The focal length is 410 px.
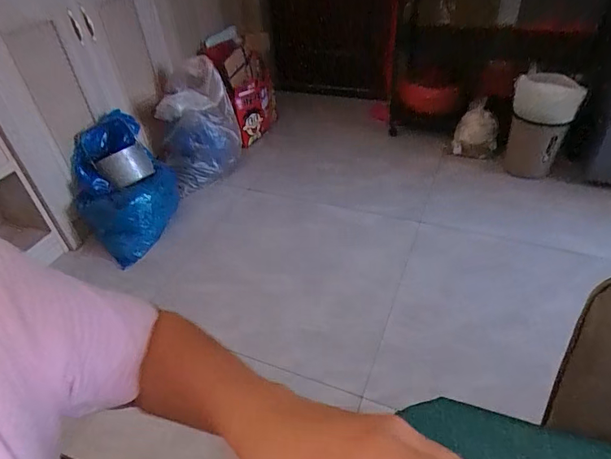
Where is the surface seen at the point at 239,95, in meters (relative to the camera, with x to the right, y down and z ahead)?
(-0.338, -0.683, 2.103)

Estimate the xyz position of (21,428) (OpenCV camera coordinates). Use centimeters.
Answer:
(-14.9, 10.4, 21.6)

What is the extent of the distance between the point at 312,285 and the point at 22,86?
3.967 ft

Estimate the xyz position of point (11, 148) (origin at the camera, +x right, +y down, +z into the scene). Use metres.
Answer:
(-0.993, -0.274, 1.396)

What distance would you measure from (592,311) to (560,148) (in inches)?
74.42

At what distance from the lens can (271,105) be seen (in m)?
2.242

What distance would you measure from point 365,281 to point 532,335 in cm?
62.6

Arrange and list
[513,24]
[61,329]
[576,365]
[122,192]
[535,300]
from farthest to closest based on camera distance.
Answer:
[513,24]
[122,192]
[535,300]
[576,365]
[61,329]

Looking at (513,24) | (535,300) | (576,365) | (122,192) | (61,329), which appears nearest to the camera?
(61,329)

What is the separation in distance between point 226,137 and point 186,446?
52.71 inches

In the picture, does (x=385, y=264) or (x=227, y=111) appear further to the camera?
(x=227, y=111)

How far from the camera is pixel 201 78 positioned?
5.969ft

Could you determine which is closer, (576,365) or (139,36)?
(576,365)

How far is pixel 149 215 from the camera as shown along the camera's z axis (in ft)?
5.443

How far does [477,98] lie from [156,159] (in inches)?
65.59

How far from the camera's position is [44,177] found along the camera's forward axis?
1492mm

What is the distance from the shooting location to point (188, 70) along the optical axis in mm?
1836

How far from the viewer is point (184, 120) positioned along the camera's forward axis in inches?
72.19

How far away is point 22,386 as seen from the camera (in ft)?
0.727

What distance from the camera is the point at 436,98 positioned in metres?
2.444

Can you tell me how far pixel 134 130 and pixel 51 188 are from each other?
14.62 inches

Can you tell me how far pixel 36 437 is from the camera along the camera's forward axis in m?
0.227

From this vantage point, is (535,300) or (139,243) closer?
(535,300)
